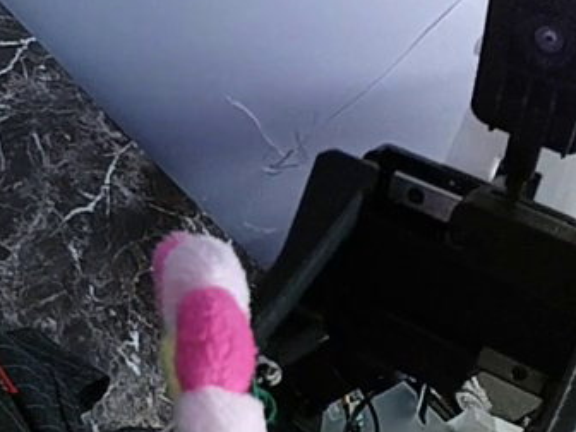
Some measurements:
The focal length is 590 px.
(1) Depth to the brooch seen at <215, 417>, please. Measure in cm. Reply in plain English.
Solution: Seen from the camera, the brooch seen at <215, 417> lies at a depth of 6.8 centimetres.
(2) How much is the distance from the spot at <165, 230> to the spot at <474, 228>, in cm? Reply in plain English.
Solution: As the crow flies, the spot at <165, 230> to the spot at <474, 228> is 48.0 centimetres.
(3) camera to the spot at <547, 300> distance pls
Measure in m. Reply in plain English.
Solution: From the viewpoint of this photo, the spot at <547, 300> is 0.172 metres away.
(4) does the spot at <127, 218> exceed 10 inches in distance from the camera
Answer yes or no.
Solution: yes
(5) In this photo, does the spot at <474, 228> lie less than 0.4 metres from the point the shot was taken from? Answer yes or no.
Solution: yes
